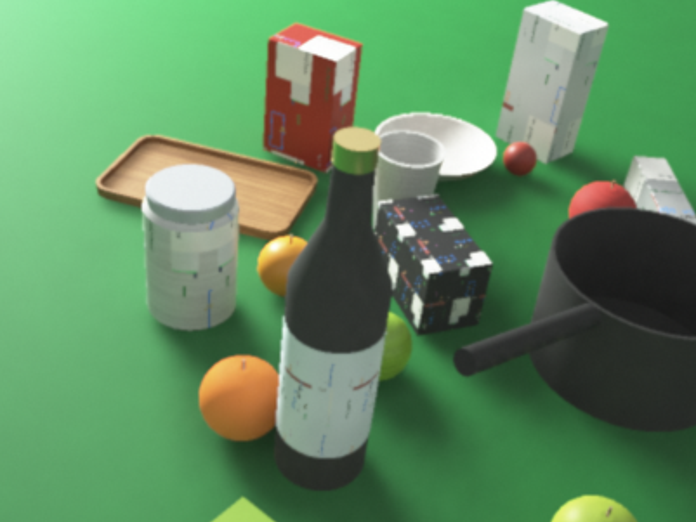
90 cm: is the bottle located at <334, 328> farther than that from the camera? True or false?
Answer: False.
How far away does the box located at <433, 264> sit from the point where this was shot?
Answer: 85.3 cm.
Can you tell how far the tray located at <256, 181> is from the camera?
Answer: 108.2 cm.
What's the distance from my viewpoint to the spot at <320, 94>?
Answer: 106.4 cm.
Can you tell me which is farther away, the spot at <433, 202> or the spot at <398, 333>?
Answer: The spot at <433, 202>.
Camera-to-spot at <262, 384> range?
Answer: 72.8 cm.
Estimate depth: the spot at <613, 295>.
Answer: 96.2 cm.
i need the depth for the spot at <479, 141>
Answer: 117.7 cm.
